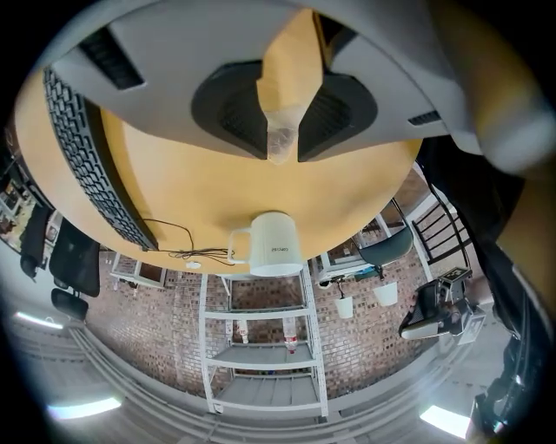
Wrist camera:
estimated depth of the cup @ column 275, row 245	19.5 cm
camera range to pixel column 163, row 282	148.1 cm
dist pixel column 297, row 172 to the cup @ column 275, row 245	10.9 cm
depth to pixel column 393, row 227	194.8 cm
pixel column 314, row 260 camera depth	152.6 cm
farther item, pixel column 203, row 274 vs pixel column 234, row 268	Pixel column 203, row 274
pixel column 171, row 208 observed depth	18.9 cm
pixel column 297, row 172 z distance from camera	16.3 cm
